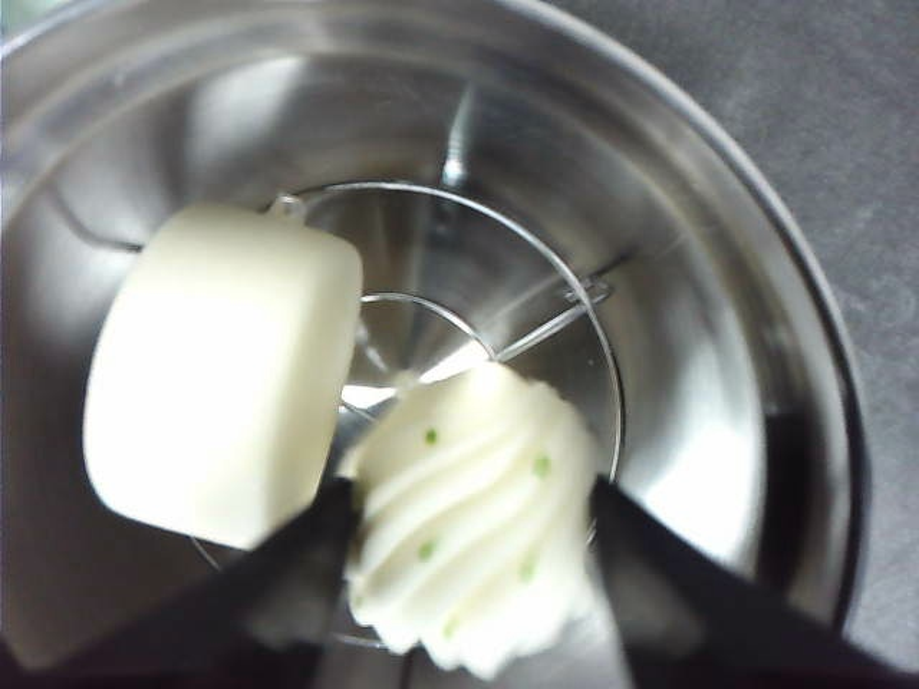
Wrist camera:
whats the distance to the ribbed bun at [474, 537] from the gripper fingers
[1] 5.5 centimetres
[2] 2.7 centimetres
[3] 1.3 centimetres
[4] 11.3 centimetres
[3]
How far would the fingers have to move in a straight line to touch the smooth bun at [214, 373]?
[1] 2.6 centimetres
[2] 10.6 centimetres
[3] 5.2 centimetres
[4] 1.3 centimetres
[3]
